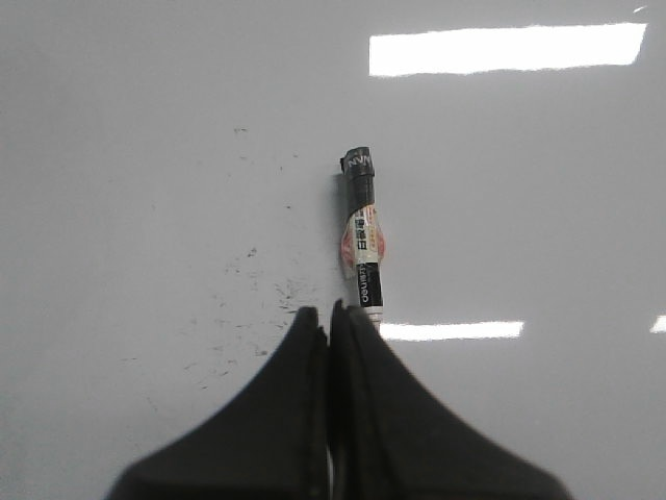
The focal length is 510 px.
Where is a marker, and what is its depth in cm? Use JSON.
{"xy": [361, 247], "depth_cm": 32.8}
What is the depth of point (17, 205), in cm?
36.1
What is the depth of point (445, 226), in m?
0.359
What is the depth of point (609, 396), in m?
0.332
